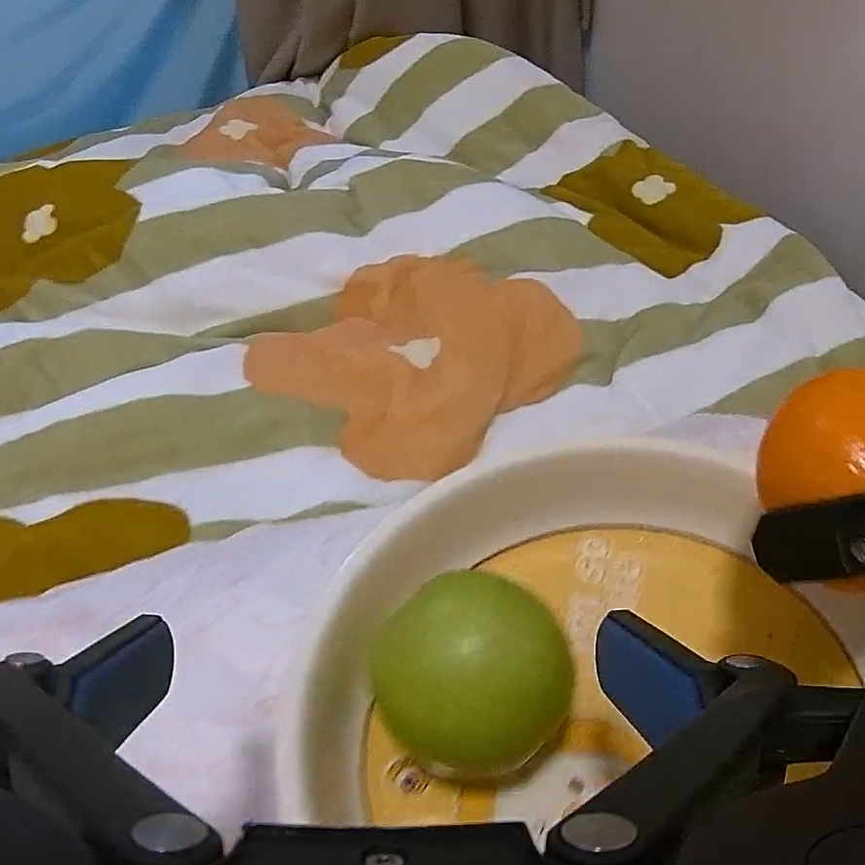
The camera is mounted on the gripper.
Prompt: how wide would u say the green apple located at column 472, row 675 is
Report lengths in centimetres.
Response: ~5.2 cm

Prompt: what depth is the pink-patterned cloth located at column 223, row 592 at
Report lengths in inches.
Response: ~9.8 in

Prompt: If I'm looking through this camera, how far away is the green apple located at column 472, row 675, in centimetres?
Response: ~16.7 cm

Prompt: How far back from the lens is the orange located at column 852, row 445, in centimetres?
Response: ~14.6 cm

